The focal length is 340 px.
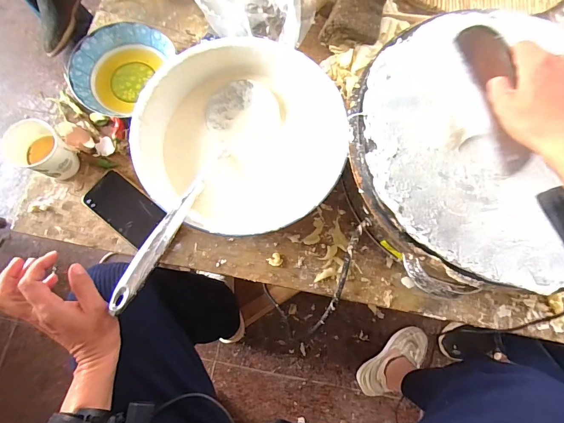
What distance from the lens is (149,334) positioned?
1.396 ft

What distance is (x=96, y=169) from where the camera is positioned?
1.875 feet

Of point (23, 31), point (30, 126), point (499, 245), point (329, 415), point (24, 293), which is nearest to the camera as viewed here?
point (24, 293)

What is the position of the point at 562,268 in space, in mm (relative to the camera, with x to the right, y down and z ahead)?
(318, 65, 387)

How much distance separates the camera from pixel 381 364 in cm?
84.0

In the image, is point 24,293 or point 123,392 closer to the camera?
point 24,293

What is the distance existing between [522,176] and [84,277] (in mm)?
513

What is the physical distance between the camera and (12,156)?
50.8 centimetres

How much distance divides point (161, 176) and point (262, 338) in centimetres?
61.1

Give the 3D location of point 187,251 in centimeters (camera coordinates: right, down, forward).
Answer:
(-14.7, 6.2, 53.4)

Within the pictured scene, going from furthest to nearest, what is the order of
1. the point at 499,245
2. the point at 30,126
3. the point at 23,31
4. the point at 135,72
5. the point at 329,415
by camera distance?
the point at 23,31
the point at 329,415
the point at 135,72
the point at 30,126
the point at 499,245

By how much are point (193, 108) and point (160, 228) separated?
0.217m

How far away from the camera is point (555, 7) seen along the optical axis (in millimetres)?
643

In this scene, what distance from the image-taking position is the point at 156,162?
1.643ft

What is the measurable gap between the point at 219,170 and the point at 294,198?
0.131 metres

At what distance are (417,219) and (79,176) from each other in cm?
52.1

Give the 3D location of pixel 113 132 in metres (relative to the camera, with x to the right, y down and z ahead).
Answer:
(-0.283, -0.133, 0.575)

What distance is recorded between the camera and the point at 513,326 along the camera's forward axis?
1.672 ft

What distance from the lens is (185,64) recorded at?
19.94 inches

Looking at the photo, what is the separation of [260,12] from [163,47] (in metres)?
0.185

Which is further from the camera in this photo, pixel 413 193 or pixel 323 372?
pixel 323 372

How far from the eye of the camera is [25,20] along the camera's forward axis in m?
1.299

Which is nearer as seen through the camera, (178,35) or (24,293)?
(24,293)
